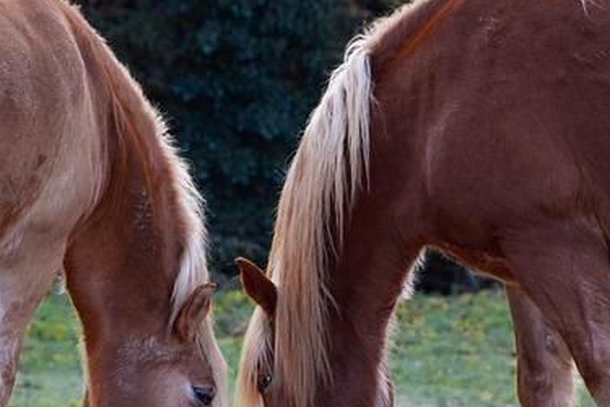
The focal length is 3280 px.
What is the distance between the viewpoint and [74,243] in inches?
471

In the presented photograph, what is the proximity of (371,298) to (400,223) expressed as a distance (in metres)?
0.39

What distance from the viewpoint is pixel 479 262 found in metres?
10.9

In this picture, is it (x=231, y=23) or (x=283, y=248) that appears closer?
(x=283, y=248)

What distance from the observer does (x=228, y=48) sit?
3039 centimetres

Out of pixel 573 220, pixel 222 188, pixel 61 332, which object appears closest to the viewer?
pixel 573 220

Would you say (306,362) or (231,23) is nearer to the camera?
(306,362)

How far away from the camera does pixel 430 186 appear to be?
34.8 feet

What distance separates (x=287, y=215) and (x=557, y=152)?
1.32 m

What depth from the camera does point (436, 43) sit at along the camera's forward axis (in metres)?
10.9

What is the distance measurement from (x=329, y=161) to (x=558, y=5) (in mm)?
965

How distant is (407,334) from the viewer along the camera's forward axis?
24492mm

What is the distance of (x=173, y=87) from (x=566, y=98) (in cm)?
2020

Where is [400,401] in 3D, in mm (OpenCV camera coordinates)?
(591, 1217, 20206)

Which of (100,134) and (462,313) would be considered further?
(462,313)

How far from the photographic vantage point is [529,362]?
11.4 meters

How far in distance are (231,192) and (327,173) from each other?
63.1 feet

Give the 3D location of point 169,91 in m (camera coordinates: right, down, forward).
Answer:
(-1.26, -1.04, 30.63)

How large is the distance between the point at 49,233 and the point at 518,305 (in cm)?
165

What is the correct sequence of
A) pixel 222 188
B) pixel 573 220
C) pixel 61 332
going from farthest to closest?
pixel 222 188 → pixel 61 332 → pixel 573 220

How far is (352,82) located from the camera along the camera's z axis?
1108 cm

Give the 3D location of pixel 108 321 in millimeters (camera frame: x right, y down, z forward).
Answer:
(-708, 424, 11785)

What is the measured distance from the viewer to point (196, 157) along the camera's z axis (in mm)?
30461
